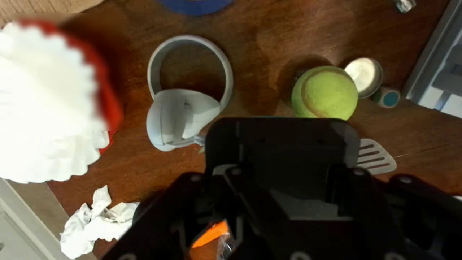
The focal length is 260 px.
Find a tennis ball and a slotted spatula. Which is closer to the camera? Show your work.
Tennis ball: pixel (325, 92), depth ~ 23.7 cm
Slotted spatula: pixel (376, 160), depth ~ 29.4 cm
Comparison: 23.7 < 29.4
Answer: tennis ball
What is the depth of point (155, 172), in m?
0.360
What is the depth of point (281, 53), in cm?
29.2
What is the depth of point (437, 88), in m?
0.245
